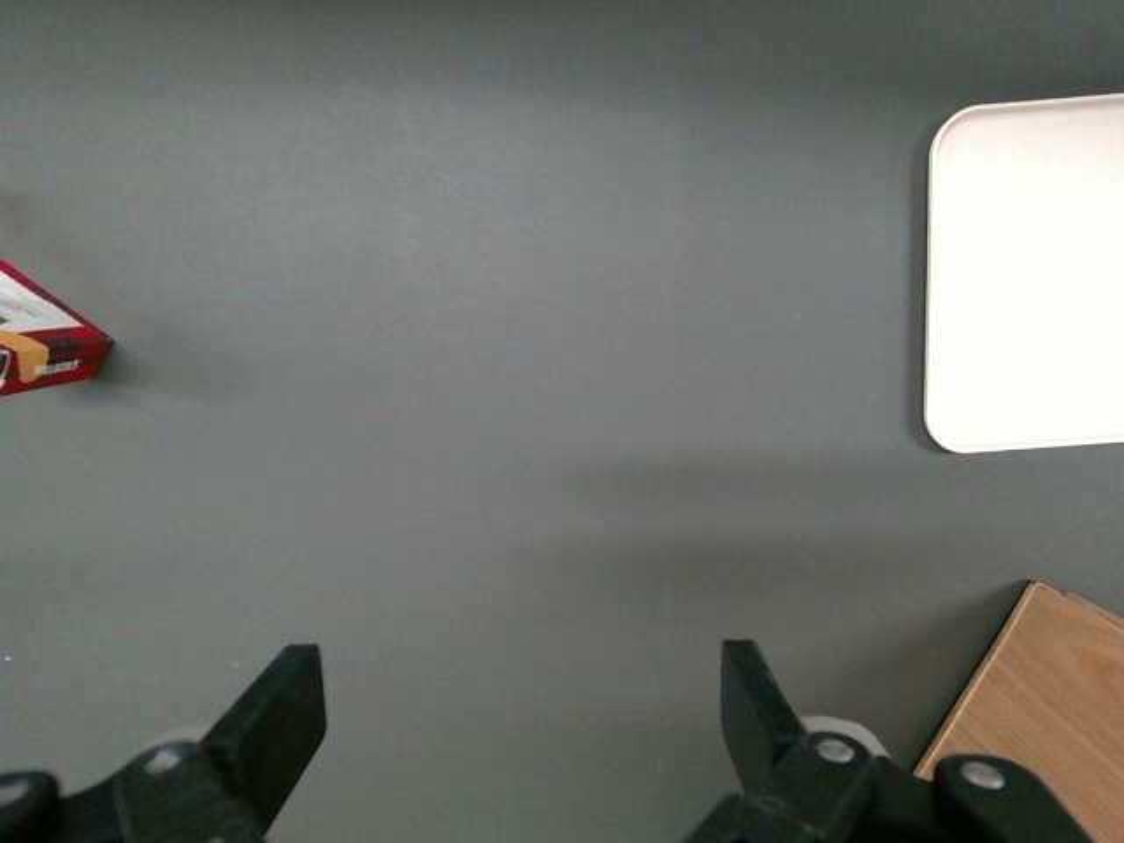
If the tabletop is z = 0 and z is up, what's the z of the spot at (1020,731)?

Its height is 0.072 m.

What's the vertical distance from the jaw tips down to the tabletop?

The tips are 0.396 m up.

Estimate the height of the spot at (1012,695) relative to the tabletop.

Its height is 0.051 m.

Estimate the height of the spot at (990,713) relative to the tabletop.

It's 0.042 m up.

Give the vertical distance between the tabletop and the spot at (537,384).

Its height is 0.000 m.

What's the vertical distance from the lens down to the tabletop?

It's 0.546 m up.

